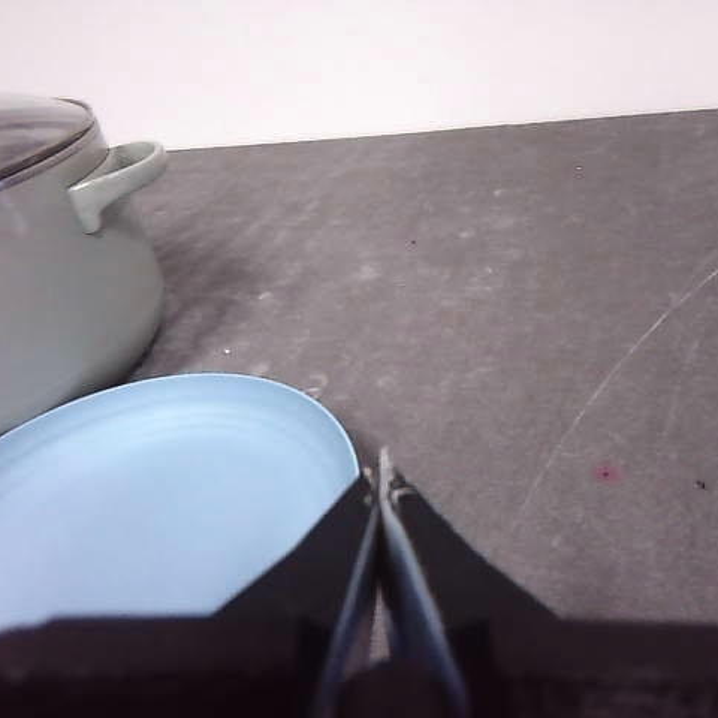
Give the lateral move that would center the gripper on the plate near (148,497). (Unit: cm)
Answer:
It's 10.5 cm to the left.
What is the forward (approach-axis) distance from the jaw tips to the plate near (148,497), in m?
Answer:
I'd say 0.148 m.
